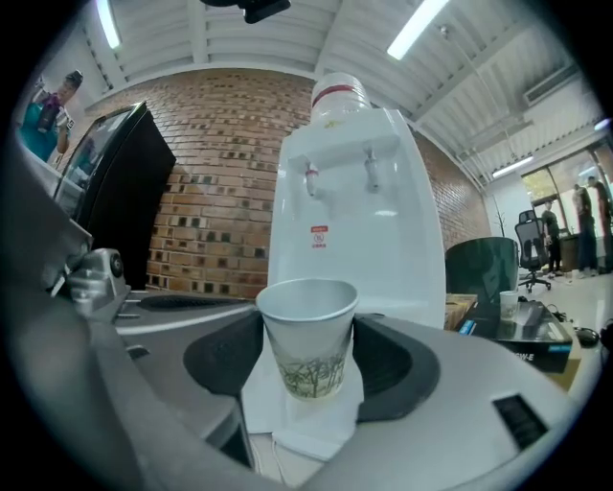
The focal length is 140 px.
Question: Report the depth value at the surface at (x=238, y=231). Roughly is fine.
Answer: About 64 centimeters

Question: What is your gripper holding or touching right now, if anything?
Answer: A paper cup

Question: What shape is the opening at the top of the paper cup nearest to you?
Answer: The opening of the cup is round.

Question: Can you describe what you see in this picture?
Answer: I see my gripper in front of a white water dispenser by a brick wall, with a paper cup between my jaws and people standing in the background.

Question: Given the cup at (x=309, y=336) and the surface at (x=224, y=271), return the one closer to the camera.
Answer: The cup at (x=309, y=336)

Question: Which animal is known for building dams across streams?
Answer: The beaver

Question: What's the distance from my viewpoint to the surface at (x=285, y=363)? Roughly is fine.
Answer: About 8 centimeters

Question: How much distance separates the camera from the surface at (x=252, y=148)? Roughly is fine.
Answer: About 72 centimeters

